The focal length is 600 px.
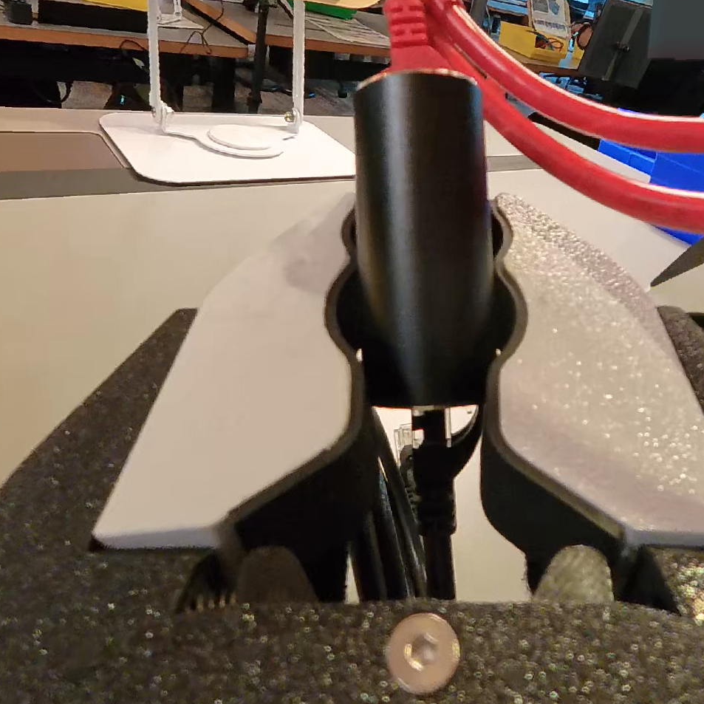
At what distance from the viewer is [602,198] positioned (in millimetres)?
92

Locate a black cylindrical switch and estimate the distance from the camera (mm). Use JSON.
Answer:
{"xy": [421, 230], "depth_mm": 90}

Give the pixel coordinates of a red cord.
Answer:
(678, 145)

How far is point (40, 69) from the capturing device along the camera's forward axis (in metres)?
1.531

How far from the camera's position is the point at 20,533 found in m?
0.072

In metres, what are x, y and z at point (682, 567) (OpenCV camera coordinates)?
(0.034, 0.021, 0.060)

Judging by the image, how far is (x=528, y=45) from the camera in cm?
241.3

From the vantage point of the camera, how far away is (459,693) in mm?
52

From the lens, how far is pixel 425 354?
93 mm

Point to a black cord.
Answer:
(428, 499)

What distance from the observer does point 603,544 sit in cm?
6.5

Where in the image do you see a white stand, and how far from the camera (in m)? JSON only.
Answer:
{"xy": [225, 137], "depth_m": 0.566}

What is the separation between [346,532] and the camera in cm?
8.3
